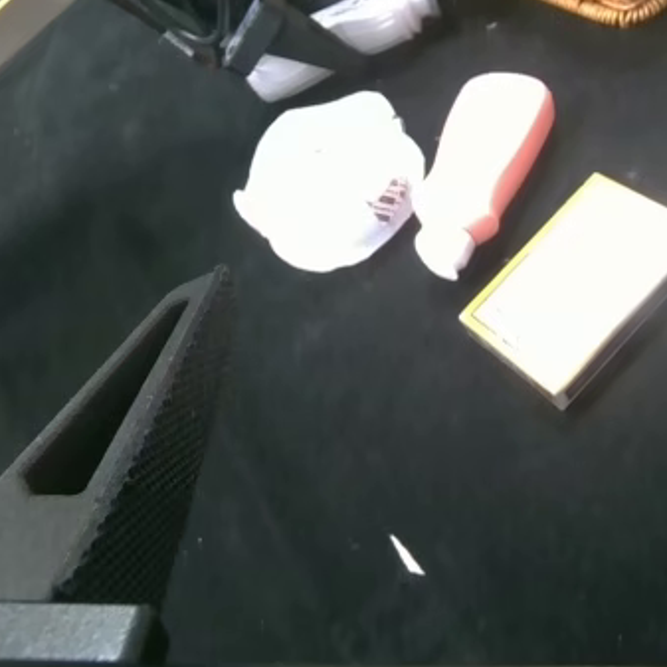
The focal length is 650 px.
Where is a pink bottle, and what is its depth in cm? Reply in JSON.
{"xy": [497, 123], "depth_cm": 32.5}
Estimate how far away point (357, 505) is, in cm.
29.2
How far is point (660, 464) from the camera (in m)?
0.248
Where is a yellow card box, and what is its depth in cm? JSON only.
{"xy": [604, 262], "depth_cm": 27.9}
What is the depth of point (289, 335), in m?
0.353
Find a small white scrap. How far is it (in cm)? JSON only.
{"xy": [406, 557], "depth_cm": 27.3}
